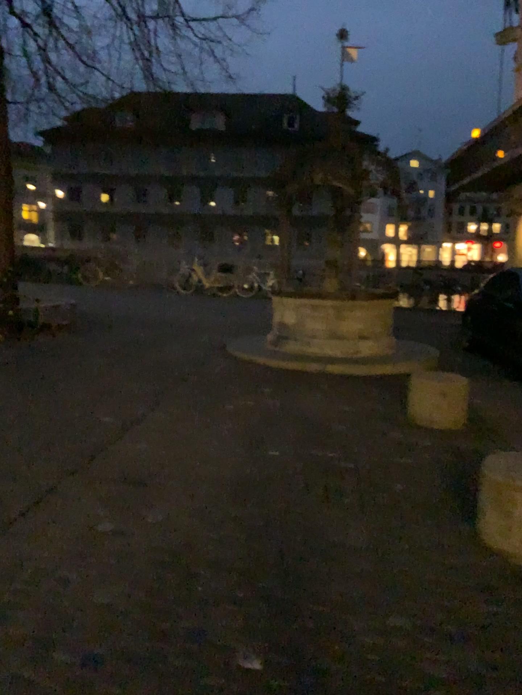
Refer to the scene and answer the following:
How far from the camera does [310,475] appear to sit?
12.0ft

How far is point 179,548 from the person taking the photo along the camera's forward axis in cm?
263

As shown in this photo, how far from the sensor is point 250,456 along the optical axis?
3.96 metres

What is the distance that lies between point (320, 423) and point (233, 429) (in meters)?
0.76

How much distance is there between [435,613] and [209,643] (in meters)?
0.88

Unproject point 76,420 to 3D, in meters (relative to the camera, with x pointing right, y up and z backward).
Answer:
(-1.42, -0.62, -4.49)

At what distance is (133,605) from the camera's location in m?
2.19

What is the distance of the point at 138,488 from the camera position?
10.8 feet

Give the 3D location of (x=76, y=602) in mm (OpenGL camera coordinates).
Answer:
(-691, -989, -2189)

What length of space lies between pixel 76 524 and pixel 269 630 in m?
1.20

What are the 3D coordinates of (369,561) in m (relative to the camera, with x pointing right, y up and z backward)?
(0.49, -1.00, -2.61)

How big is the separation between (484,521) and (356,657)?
110 cm

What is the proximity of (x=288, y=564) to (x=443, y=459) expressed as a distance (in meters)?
1.92

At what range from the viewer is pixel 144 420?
15.1ft

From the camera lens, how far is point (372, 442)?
438 cm

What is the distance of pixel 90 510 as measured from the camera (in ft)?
9.80

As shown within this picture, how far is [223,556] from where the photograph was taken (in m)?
2.59
